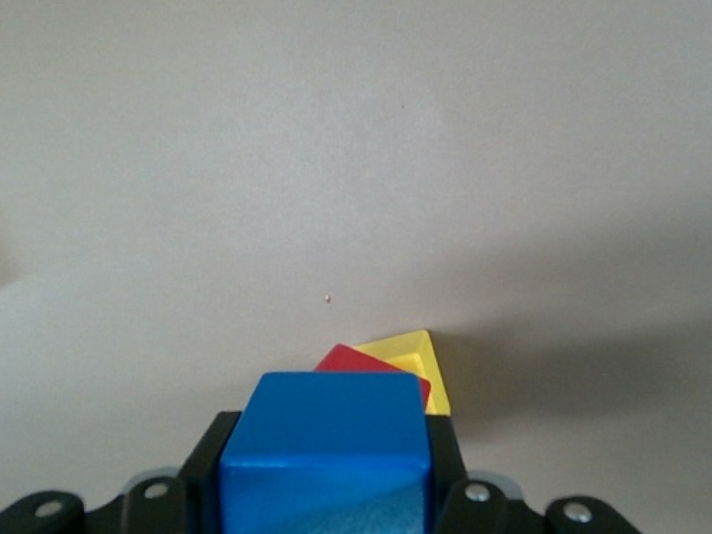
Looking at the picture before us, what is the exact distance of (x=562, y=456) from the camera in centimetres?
29.9

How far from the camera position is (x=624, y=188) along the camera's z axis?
276mm

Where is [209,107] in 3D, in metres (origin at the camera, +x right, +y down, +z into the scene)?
(-0.085, -0.093, 0.318)

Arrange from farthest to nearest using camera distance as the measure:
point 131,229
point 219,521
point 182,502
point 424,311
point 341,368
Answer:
point 131,229 → point 424,311 → point 341,368 → point 219,521 → point 182,502

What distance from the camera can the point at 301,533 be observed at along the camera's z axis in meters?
0.14

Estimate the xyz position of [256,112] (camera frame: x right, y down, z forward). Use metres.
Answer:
(-0.057, -0.088, 0.312)

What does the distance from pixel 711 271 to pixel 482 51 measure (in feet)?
0.53

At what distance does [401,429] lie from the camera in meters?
0.14

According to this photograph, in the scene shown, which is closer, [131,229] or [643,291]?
[643,291]

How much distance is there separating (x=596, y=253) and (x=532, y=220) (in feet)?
0.12

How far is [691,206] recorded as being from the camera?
0.27 meters

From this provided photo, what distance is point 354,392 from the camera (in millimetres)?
164

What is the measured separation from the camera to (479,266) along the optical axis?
0.971 ft

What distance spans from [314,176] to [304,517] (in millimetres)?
207

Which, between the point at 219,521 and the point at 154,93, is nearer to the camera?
the point at 219,521

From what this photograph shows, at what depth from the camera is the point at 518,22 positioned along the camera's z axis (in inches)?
10.90

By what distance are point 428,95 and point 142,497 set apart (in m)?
0.24

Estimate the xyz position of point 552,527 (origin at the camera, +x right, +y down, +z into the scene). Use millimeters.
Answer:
(37, 50, 105)

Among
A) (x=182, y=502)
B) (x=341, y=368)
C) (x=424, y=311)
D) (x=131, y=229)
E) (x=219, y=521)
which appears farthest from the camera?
(x=131, y=229)

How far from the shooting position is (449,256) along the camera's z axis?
29.9cm

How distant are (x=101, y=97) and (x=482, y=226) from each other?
0.784 ft

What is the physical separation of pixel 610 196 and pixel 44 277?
13.42 inches

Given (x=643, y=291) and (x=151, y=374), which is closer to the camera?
(x=643, y=291)
